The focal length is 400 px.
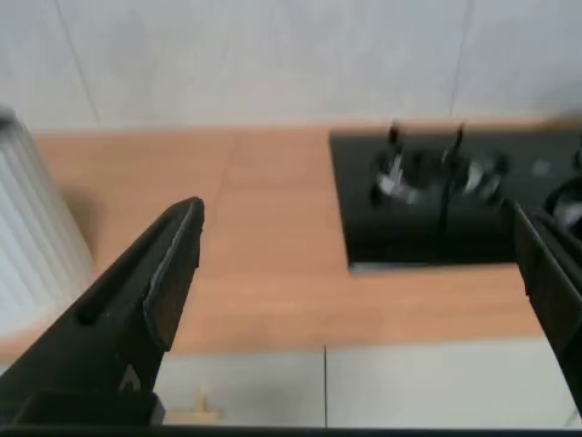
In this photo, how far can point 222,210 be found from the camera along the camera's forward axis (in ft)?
1.834

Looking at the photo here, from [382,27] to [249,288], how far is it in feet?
1.944

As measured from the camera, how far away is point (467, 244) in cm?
49.8

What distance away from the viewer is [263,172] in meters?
0.633

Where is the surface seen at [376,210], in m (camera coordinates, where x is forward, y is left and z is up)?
(0.548, -0.119, 0.012)

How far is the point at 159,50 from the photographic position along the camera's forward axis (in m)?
0.788

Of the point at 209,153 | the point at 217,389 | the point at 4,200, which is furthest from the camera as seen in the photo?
the point at 209,153

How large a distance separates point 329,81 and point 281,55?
0.111m

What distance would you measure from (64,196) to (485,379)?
63.7 cm

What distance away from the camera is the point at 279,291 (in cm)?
44.2

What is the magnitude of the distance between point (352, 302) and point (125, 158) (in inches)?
18.17

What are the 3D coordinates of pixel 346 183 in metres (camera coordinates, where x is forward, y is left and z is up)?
(0.596, -0.083, 0.053)

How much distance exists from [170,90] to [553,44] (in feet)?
2.641

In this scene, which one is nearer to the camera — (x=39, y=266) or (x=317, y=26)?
(x=39, y=266)

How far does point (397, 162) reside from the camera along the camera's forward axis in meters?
0.635

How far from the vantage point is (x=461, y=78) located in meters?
0.824

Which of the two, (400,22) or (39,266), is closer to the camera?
(39,266)

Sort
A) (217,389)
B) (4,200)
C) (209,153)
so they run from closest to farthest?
(4,200), (217,389), (209,153)

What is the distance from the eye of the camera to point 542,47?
785mm

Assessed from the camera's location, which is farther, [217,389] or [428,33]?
[428,33]

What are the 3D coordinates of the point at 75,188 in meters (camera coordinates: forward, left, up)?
(0.615, 0.319, 0.045)

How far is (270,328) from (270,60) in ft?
1.900

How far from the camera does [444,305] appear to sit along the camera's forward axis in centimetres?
42.7
